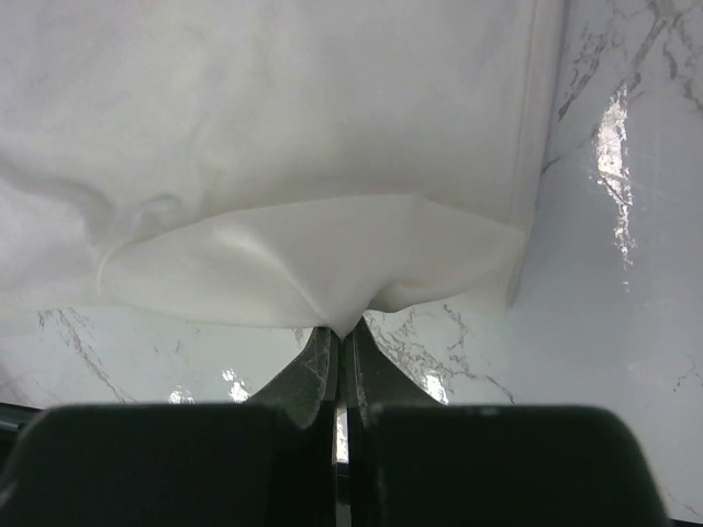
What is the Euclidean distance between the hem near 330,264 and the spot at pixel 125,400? 0.267 meters
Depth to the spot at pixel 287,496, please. 0.044 meters
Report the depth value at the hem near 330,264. 0.155 meters
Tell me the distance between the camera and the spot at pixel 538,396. 0.182 meters
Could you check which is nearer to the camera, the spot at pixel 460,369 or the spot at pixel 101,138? the spot at pixel 460,369
